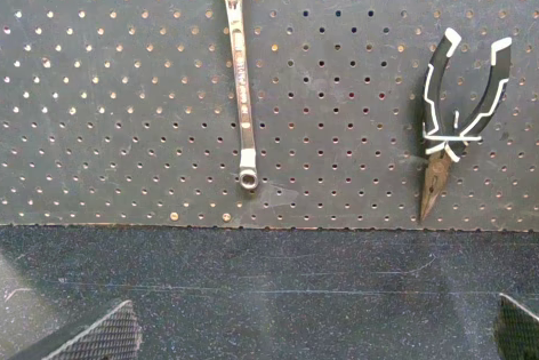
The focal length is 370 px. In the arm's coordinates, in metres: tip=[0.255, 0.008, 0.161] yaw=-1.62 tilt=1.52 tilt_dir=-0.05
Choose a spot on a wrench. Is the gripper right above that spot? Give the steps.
Wrench: pixel (244, 85)
Spot straight below the gripper: below the picture
Gap right in the picture ≈ -0.067 m
Gap up in the picture ≈ 0.236 m
Picture right, in the arm's axes = (cos(yaw), sin(yaw)) = (cos(-1.62), sin(-1.62)) = (-0.049, -0.999)
Picture up, in the arm's axes = (-sin(yaw), cos(yaw)) = (0.999, -0.049)
Move = gap right · picture right + gap up · picture up = -0.067 · (-0.049, -0.999) + 0.236 · (0.999, -0.049) = (0.239, 0.055) m
New position = tip + move = (0.255, 0.008) + (0.239, 0.055) = (0.494, 0.063) m
Length of the move = √(0.239² + 0.055²) = 0.245 m
Lined up (within 0.02 m)? 0.245 ≥ 0.02, so no
